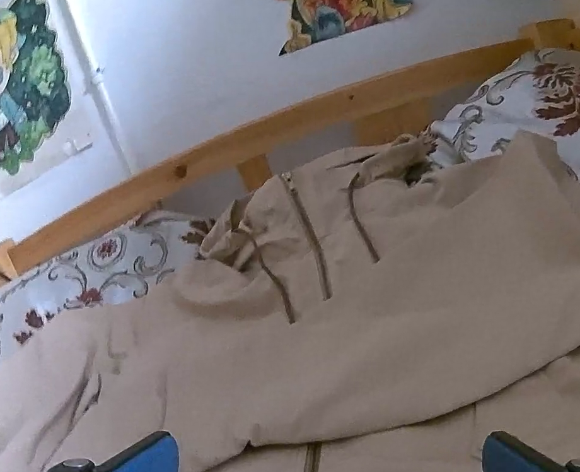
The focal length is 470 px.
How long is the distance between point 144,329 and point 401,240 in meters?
0.336

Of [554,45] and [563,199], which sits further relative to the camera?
[554,45]

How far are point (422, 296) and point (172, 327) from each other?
0.306 metres

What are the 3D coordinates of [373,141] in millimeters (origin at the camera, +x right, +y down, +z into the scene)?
(126, -150, 716)

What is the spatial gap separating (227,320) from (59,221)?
449 mm

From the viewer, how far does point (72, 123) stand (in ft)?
2.589

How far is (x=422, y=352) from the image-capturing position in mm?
344

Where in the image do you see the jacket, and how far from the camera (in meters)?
(388, 329), 0.394 meters

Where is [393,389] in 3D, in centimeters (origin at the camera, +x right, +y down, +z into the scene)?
(7.4, 10.9, 32.2)

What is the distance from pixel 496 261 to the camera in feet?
1.231

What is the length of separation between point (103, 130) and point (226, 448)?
2.127 feet

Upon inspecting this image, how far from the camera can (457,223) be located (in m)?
0.431

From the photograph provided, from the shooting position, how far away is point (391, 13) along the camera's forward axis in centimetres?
72.1

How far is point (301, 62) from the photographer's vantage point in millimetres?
752

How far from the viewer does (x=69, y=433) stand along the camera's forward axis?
0.414 m

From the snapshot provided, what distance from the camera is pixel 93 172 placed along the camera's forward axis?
31.93 inches

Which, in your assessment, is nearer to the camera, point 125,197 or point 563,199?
point 563,199

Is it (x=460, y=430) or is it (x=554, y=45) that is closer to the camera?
(x=460, y=430)
